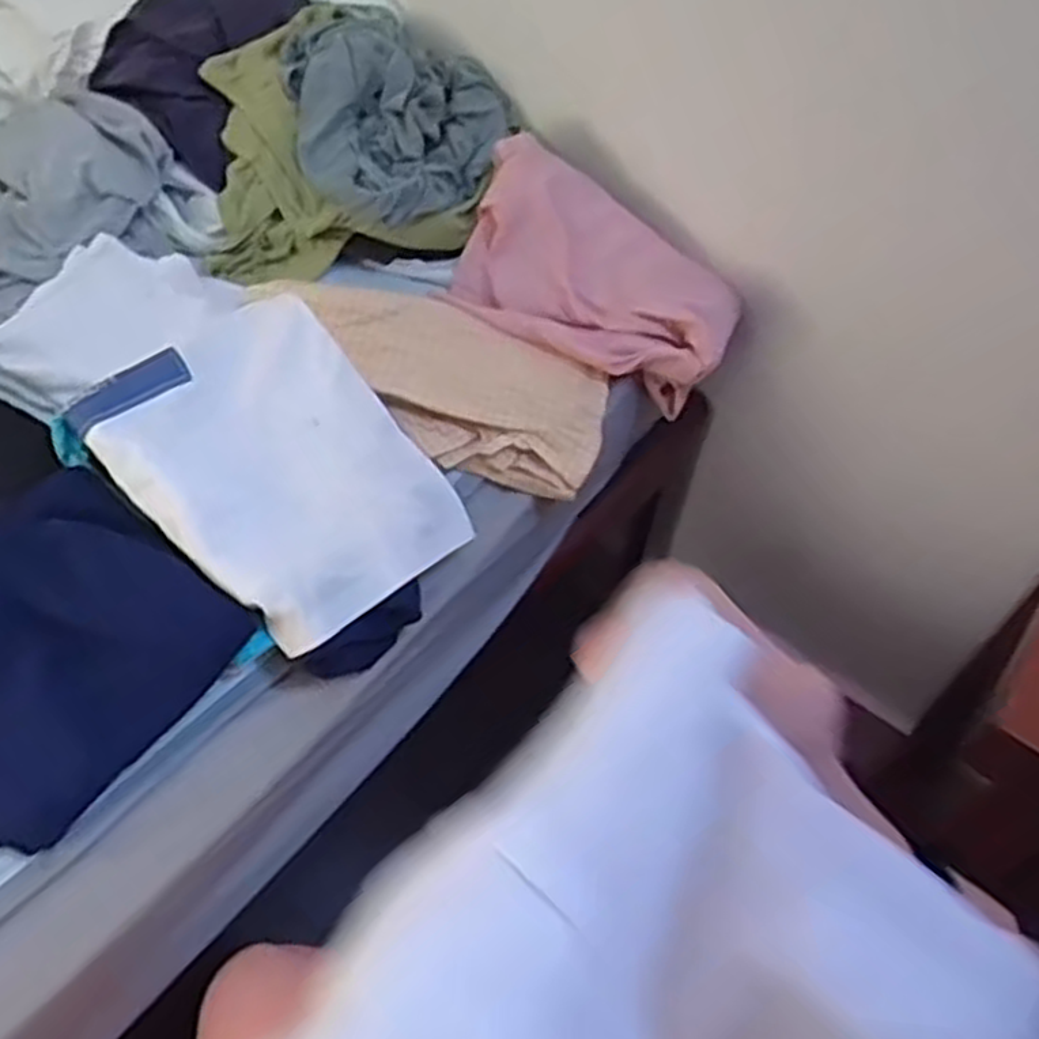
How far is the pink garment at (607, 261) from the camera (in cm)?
87.4
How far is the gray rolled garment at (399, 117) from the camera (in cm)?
92.6
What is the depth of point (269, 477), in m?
0.660
